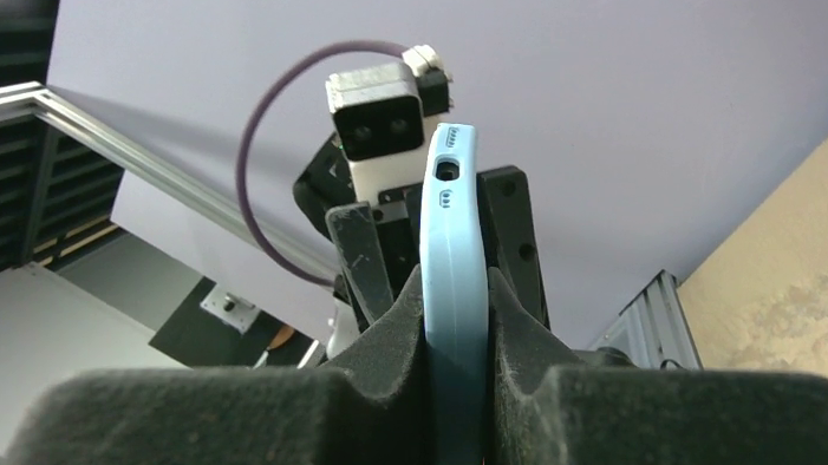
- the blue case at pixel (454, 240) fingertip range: 5 cm
